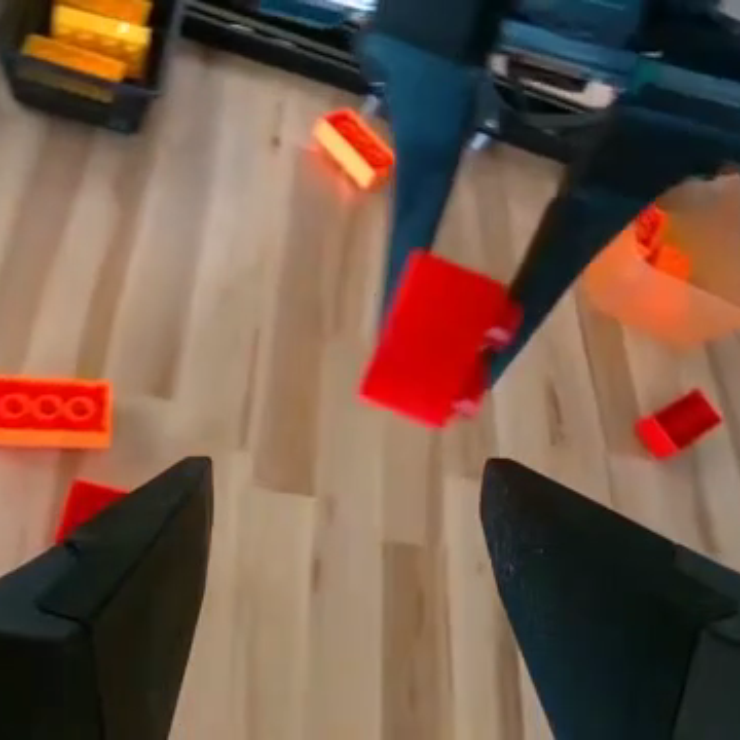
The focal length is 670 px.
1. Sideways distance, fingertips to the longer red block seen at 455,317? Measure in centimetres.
right: 2.4 centimetres
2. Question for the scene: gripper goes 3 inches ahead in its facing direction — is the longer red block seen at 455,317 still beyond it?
no
